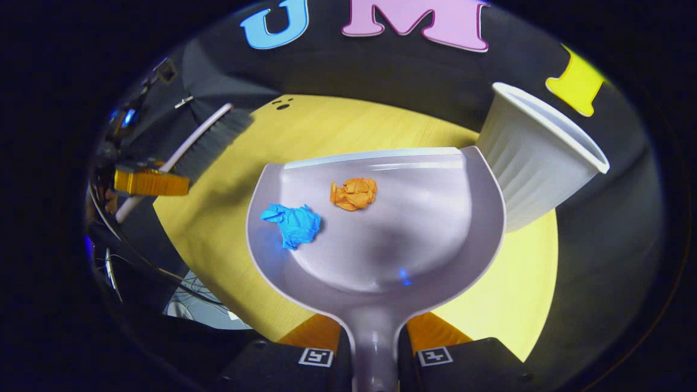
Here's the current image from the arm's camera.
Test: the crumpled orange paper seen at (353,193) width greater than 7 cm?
nope
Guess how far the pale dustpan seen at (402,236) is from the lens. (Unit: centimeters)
15.7 cm.
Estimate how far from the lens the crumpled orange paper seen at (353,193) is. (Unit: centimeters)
I'd say 16.8 cm.
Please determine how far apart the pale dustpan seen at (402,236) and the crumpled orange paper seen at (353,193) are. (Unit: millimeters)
My estimate is 59 mm.
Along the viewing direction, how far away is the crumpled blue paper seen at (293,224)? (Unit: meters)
The depth is 0.161 m.
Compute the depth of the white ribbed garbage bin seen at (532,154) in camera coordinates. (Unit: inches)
It's about 5.0 in away.
